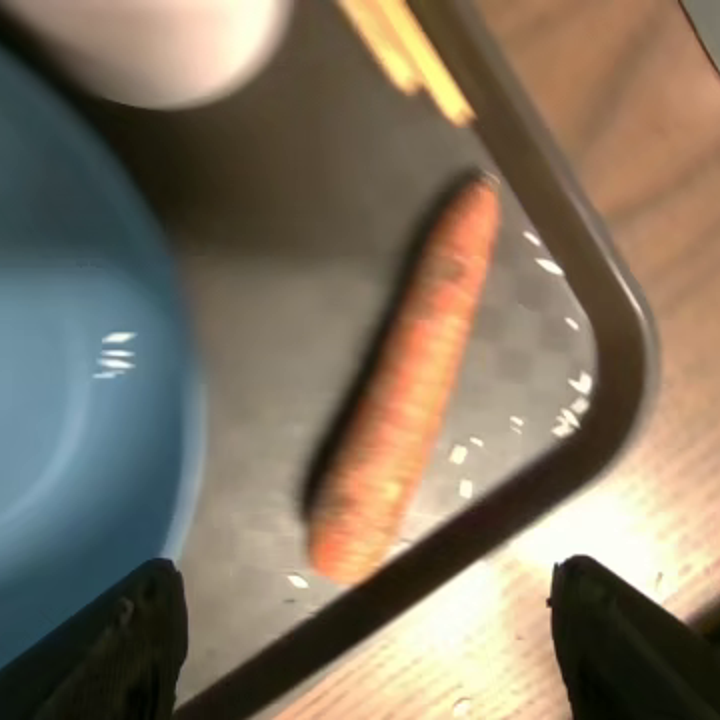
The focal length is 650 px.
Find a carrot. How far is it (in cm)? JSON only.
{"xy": [387, 443], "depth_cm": 19.3}
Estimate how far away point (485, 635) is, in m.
0.236
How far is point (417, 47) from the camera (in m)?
0.191
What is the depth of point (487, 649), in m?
0.237
